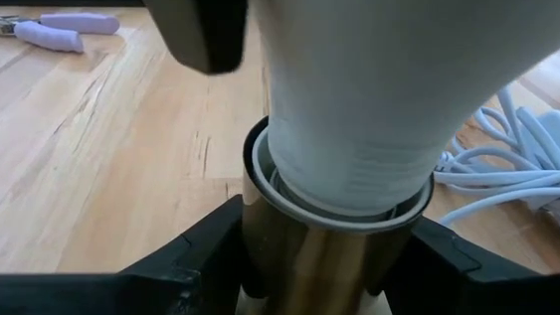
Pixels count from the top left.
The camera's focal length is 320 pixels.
Is distance camera to the brass-coloured socket located at (310, 261) smaller than 0.04 m?
=> no
What's the distance to pixel (370, 266) from the camera position (m)? Reply in plain English.
=> It's 0.072 m away.
Looking at this photo, is pixel (559, 144) farther from the camera than pixel (358, 311)?
=> yes
How far back from the lens is pixel (461, 109) (m)? Reply in plain English.
=> The camera is 0.050 m from pixel (461, 109).
What's the range from the camera to pixel (132, 227) (m)? Reply in plain English.
=> Close to 0.149 m.
How far from the camera would you say pixel (76, 209) is (m)? Reply in plain English.
=> Maybe 0.156 m.
Quick one: depth of pixel (465, 185) (m)? Reply in plain English.
=> Roughly 0.155 m.
